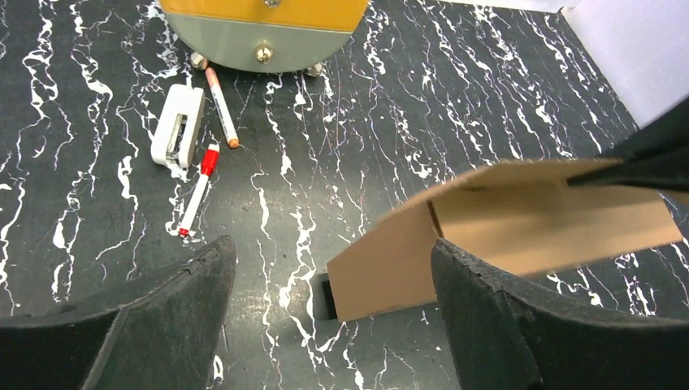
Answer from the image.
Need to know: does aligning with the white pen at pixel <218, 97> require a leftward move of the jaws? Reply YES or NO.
YES

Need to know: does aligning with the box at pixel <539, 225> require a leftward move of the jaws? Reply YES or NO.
NO

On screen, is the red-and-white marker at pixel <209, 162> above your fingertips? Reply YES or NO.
YES.

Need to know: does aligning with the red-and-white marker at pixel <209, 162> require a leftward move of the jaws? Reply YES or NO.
YES

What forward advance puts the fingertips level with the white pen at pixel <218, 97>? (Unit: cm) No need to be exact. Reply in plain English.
Looking down the gripper's axis, the fingertips are behind the white pen at pixel <218, 97> by 30 centimetres.

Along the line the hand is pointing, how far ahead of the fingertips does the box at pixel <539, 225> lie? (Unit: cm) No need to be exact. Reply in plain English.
For the fingertips to be even with the box at pixel <539, 225>, the arm must advance 6 centimetres.

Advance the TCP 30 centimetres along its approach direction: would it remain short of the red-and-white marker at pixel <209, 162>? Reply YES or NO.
NO

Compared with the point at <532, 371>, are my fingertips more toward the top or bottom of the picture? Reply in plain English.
The fingertips are nearer the top of the picture than the point at <532, 371>.

